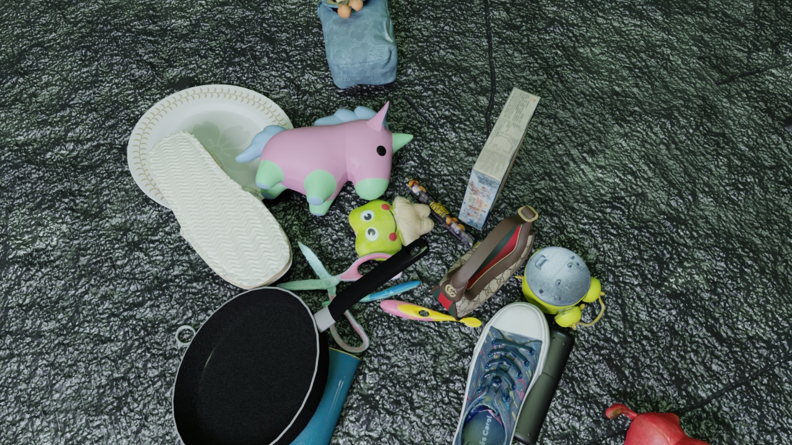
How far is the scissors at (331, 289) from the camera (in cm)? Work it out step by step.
Edges: (373, 252), (349, 352)
Actual size across the view ≈ 13.5 cm
Apparent size = √((373 - 349)² + (352 - 252)²) = 103 px
Focal length ≈ 570 px
Distance = focal length × actual size / apparent size = 570 × 13.5 / 103 = 74.7 cm
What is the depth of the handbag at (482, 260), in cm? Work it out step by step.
Edges: (440, 303), (538, 214)
Actual size across the view ≈ 16.5 cm
Apparent size = √((538 - 440)² + (303 - 214)²) = 132 px
Distance = focal length × actual size / apparent size = 570 × 16.5 / 132 = 71.2 cm
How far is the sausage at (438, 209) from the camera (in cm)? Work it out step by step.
Edges: (408, 181), (473, 244)
Actual size across the view ≈ 13.1 cm
Apparent size = √((473 - 408)² + (244 - 181)²) = 91 px
Distance = focal length × actual size / apparent size = 570 × 13.1 / 91 = 82.1 cm
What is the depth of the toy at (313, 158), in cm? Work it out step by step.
Edges: (255, 175), (412, 138)
Actual size across the view ≈ 22.6 cm
Apparent size = √((412 - 255)² + (175 - 138)²) = 161 px
Distance = focal length × actual size / apparent size = 570 × 22.6 / 161 = 80.0 cm
